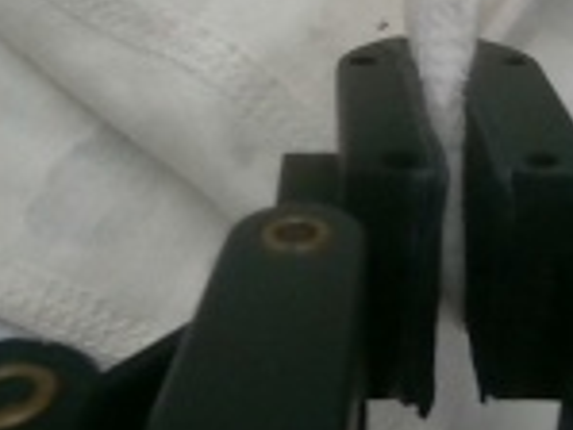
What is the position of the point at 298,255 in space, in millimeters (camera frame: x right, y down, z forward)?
(1, 4, 77)

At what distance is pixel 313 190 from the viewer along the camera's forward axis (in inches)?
3.61

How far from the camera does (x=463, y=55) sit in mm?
106

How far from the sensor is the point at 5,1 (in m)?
0.120

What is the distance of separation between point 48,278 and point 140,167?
0.019 meters

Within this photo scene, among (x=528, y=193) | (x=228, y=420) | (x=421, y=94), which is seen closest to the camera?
(x=228, y=420)

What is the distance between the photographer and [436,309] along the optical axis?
88mm

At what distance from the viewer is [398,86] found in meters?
0.101

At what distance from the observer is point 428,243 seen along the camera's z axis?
8.6 cm

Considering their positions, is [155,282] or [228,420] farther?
[155,282]

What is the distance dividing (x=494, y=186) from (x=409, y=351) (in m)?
0.019

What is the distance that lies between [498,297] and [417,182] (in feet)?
0.047

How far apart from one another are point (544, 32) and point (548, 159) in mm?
51

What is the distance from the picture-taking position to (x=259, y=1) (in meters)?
0.115

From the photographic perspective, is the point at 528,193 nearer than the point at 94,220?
Yes

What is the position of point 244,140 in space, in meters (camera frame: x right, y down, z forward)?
(-0.005, -0.010, 0.110)

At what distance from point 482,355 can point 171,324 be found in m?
0.044

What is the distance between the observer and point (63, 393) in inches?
2.59

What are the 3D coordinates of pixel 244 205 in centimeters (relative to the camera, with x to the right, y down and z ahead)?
(-0.5, -0.1, 11.2)

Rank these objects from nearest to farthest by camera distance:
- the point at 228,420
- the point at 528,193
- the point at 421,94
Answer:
the point at 228,420 < the point at 528,193 < the point at 421,94

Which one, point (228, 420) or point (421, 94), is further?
point (421, 94)

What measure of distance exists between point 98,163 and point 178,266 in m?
0.018

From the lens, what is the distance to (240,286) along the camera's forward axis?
73 millimetres
